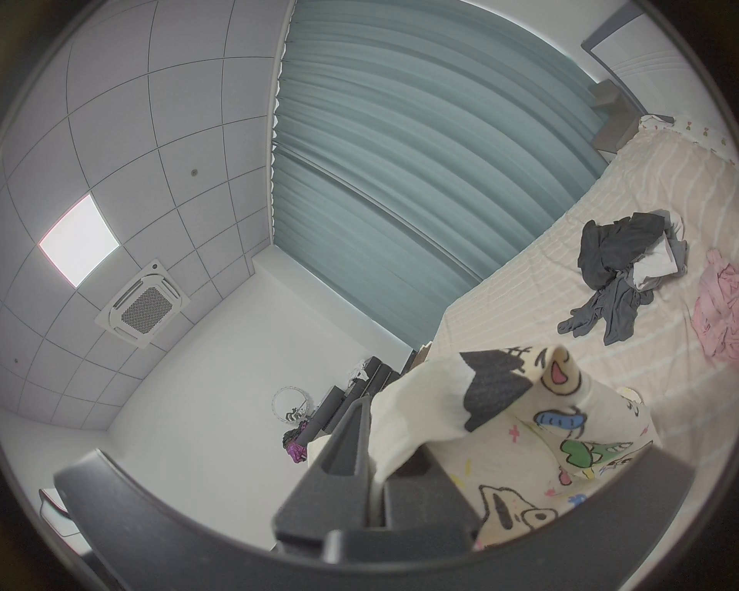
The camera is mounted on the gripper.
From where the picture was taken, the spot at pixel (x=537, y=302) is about 0.7 meters away.
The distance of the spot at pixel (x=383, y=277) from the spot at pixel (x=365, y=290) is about 0.4 meters.
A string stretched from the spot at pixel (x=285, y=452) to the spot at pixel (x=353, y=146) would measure 3.5 meters.
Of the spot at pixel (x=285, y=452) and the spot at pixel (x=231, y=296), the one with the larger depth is the spot at pixel (x=231, y=296).
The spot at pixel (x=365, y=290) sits 2.6 meters from the camera.
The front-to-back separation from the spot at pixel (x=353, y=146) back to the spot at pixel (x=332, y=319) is 1.4 meters.
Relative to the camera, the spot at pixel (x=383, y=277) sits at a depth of 2.3 meters.
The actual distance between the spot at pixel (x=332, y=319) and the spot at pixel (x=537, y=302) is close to 2.5 meters.
